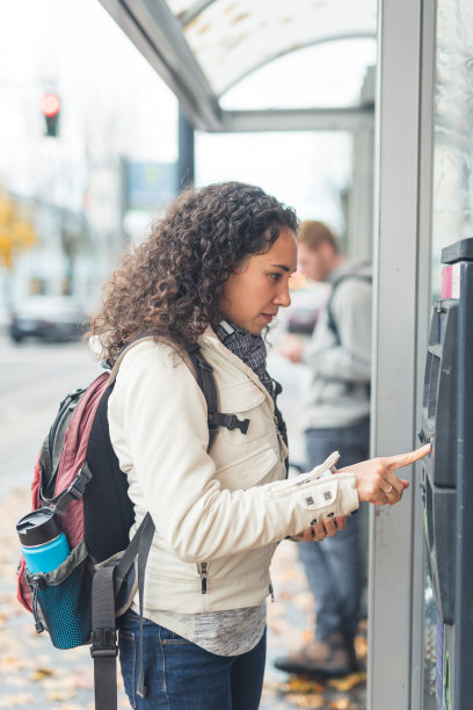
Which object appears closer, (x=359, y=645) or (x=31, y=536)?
(x=31, y=536)

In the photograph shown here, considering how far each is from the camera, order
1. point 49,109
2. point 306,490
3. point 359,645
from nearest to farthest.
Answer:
point 306,490
point 359,645
point 49,109

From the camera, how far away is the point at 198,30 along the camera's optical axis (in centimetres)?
307

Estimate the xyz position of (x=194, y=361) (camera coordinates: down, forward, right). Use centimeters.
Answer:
(1, 151, -9)

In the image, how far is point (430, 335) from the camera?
5.27 feet

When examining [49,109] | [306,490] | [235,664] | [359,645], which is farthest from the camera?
[49,109]

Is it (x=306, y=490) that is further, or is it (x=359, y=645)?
(x=359, y=645)

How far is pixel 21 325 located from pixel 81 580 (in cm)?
2170

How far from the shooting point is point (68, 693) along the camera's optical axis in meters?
3.34

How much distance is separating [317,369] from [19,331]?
20317 millimetres

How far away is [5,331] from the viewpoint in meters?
26.0

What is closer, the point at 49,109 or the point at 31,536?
the point at 31,536

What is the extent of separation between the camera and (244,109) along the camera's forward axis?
12.9 ft

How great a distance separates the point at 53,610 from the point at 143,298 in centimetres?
71

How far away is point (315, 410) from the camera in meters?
3.45

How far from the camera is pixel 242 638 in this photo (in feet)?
5.29

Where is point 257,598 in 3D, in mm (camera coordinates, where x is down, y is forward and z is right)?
(523, 1609, 46)

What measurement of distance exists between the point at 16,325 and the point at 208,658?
21.9 m

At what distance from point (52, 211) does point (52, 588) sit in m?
30.6

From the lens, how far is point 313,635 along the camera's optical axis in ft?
12.2

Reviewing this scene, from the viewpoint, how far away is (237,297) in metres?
1.64

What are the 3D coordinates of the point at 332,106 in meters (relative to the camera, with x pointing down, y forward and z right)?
(-1.41, 4.23, 0.54)

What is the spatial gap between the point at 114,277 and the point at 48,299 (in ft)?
75.7
